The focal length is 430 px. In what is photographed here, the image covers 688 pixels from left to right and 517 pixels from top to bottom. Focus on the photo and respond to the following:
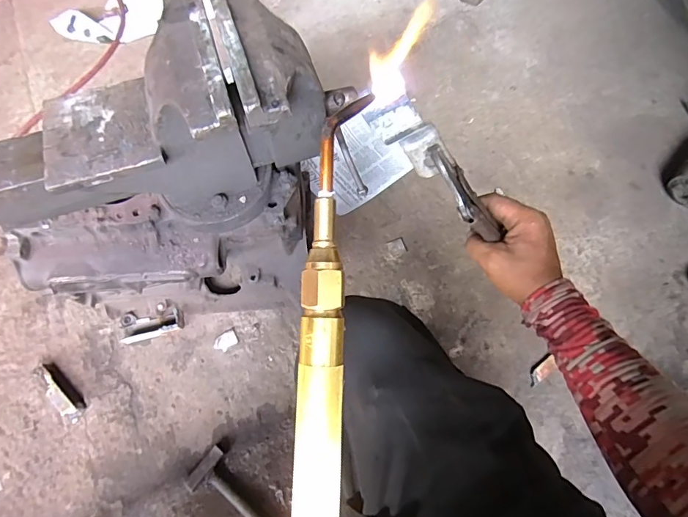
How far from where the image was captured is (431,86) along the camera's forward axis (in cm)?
114.6

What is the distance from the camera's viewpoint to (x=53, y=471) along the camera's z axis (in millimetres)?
815

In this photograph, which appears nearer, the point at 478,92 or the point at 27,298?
the point at 27,298

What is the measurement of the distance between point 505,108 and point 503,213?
0.799 m

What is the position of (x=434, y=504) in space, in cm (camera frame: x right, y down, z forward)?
(7.9, 21.5, 38.4)

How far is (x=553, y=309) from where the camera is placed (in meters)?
0.402

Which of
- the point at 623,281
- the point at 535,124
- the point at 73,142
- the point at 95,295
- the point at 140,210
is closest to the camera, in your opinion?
the point at 73,142

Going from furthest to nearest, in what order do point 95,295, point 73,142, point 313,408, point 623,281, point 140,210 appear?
1. point 623,281
2. point 95,295
3. point 140,210
4. point 73,142
5. point 313,408

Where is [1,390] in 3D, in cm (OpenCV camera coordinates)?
(-69.4, 26.6, 86.5)

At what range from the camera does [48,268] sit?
2.164ft

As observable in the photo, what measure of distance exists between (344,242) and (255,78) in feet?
1.894

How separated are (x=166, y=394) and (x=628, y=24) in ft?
4.942

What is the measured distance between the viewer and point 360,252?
96.0 cm

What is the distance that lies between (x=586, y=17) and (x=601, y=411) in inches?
50.21

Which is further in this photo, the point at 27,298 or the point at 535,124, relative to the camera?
the point at 535,124

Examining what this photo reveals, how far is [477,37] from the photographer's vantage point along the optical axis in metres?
1.223

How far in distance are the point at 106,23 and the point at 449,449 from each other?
1.439 meters

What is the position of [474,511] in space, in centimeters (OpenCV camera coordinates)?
(11.1, 21.6, 37.5)

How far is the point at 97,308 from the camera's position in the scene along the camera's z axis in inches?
34.76

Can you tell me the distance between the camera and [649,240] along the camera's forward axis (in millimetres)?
951

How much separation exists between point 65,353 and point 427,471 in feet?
2.667

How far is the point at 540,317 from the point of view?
1.351ft

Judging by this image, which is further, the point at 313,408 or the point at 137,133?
the point at 137,133
